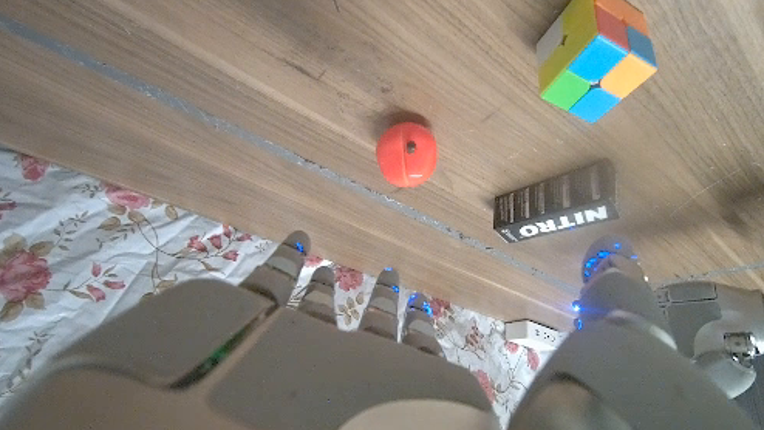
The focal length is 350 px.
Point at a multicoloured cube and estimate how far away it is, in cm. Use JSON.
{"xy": [596, 50], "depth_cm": 20.4}
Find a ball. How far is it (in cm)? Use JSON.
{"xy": [405, 150], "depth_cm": 31.4}
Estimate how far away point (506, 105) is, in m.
0.308
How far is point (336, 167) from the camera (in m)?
0.416
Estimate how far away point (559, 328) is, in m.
0.918
